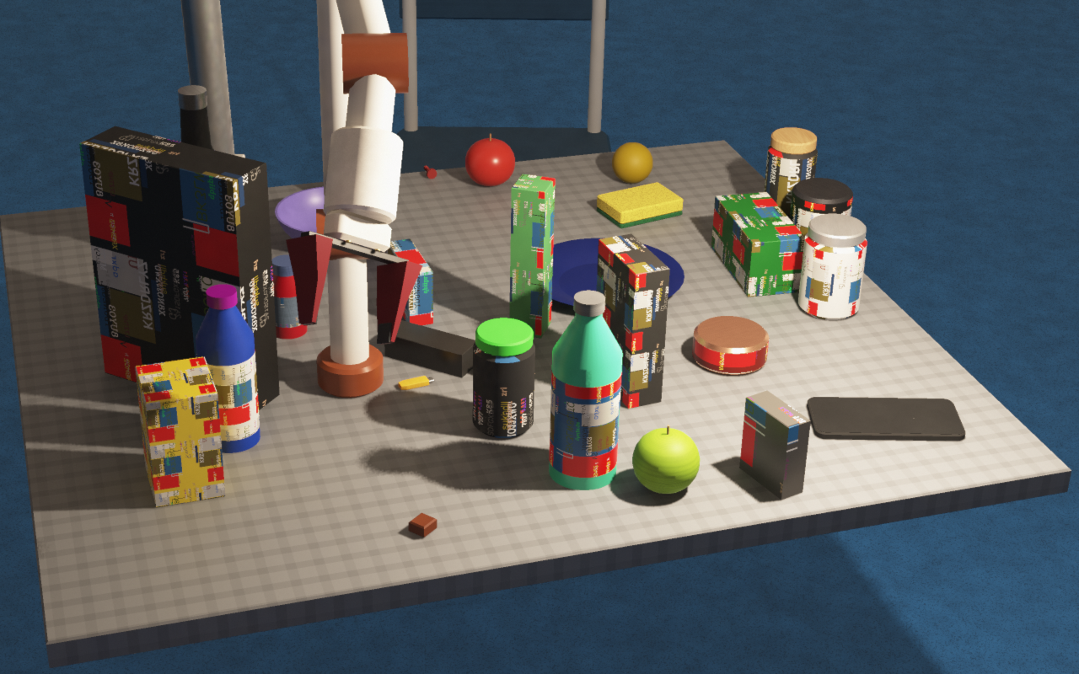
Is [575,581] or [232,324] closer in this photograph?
[232,324]

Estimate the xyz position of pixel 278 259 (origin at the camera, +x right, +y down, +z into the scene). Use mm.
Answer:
(-297, -89, 1994)

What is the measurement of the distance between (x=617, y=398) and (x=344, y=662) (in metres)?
1.270

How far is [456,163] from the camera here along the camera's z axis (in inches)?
137.10

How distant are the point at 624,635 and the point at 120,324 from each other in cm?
128.9

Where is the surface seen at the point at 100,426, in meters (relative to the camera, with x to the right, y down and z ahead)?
(-0.460, 0.094, 1.840)

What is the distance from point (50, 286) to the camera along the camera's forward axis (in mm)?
2118

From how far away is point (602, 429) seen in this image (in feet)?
5.662

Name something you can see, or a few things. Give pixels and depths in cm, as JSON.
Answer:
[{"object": "box", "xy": [180, 431], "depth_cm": 168.1}]

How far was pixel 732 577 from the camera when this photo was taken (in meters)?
3.066

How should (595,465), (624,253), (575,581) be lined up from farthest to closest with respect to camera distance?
1. (575,581)
2. (624,253)
3. (595,465)

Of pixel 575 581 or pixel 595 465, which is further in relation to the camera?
pixel 575 581

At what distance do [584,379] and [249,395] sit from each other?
1.149ft

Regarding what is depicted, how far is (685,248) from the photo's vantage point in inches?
88.58

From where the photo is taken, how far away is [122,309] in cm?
188.1

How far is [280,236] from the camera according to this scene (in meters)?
2.254

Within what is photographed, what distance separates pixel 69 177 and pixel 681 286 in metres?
2.754

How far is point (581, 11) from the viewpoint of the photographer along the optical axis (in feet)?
11.558
